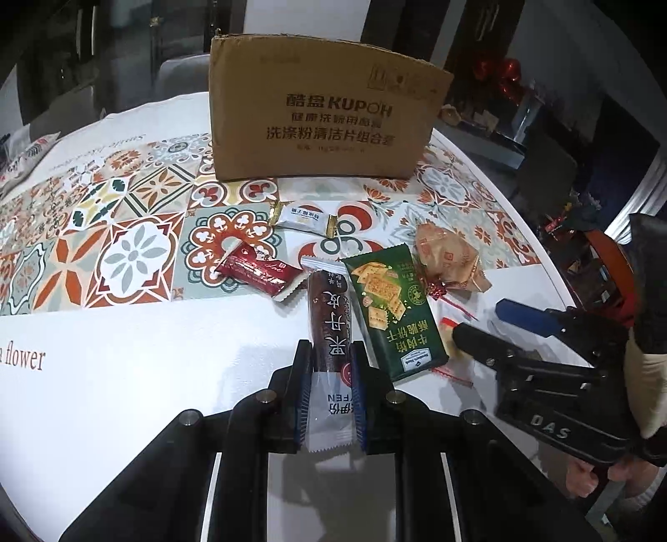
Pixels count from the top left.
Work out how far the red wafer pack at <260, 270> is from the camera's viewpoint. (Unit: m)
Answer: Roughly 0.165 m from the viewpoint.
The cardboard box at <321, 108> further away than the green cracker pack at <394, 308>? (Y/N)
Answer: Y.
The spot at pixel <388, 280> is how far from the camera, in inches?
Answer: The camera is 6.1 in from the spot at pixel <388, 280>.
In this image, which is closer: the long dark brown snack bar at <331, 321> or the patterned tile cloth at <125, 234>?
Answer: Pretty sure it's the long dark brown snack bar.
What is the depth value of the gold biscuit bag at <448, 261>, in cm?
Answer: Somewhere near 17.7 cm.
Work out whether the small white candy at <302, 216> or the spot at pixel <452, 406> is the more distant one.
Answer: The small white candy at <302, 216> is further.
